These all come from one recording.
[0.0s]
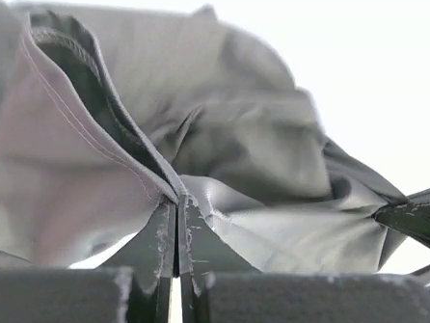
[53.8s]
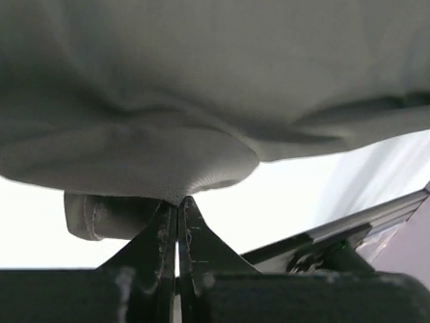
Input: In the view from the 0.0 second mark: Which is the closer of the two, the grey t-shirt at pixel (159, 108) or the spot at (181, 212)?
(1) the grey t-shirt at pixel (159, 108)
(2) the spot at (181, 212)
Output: (2)
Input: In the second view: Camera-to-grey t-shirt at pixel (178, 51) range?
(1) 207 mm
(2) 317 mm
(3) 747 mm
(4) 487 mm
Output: (1)
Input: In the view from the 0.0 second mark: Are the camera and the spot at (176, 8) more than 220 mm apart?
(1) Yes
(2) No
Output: (1)
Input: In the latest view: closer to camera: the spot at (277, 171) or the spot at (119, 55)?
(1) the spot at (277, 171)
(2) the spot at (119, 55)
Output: (2)
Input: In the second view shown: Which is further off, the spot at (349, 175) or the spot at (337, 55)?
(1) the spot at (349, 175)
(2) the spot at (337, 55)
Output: (1)
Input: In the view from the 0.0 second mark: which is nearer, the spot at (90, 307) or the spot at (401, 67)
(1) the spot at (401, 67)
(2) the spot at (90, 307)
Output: (2)
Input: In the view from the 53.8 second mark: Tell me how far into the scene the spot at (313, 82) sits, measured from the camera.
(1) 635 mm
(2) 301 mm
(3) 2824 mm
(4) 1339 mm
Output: (2)
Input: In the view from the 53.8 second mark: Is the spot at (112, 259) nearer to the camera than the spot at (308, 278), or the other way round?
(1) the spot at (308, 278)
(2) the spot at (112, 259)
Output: (1)
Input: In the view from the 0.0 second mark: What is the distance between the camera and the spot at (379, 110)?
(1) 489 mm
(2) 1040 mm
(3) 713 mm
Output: (1)
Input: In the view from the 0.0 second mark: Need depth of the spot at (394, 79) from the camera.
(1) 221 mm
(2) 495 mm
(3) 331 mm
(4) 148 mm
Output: (2)
